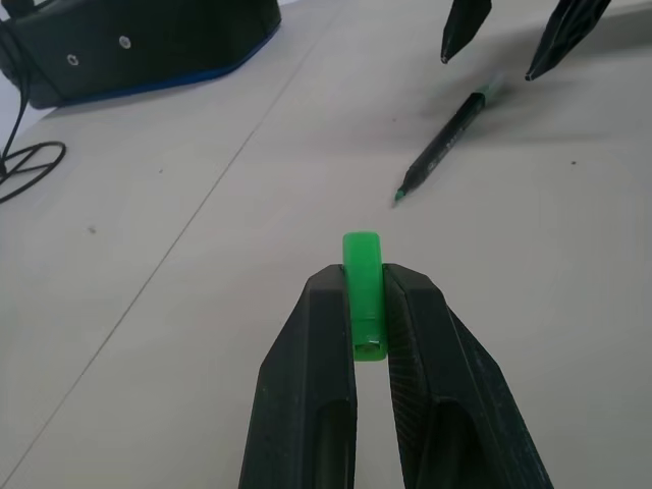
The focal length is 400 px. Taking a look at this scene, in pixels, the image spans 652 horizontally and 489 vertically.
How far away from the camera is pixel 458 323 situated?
0.236 ft

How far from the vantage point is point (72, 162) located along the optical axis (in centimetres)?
39.7

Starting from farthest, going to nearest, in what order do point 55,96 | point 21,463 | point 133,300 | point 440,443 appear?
1. point 55,96
2. point 133,300
3. point 21,463
4. point 440,443

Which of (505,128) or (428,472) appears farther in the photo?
(505,128)

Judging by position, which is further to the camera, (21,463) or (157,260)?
(157,260)

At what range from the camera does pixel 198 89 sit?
1.455ft

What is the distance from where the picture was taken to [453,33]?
9.64 inches

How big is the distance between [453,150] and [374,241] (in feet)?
0.512

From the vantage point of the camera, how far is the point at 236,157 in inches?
11.92

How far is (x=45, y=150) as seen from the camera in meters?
0.445

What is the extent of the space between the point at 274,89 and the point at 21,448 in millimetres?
327

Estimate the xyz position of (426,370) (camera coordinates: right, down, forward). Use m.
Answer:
(0.015, 0.020, 0.063)

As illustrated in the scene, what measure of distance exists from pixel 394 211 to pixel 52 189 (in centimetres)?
32.9

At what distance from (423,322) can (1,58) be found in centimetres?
64.7

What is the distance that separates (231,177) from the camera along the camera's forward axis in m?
0.282

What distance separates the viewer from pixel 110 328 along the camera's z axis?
0.208 m

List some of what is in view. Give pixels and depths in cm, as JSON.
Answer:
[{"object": "cap", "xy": [363, 296], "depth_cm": 9.1}]

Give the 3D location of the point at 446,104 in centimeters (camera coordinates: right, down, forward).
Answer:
(7.9, -9.4, 26.9)
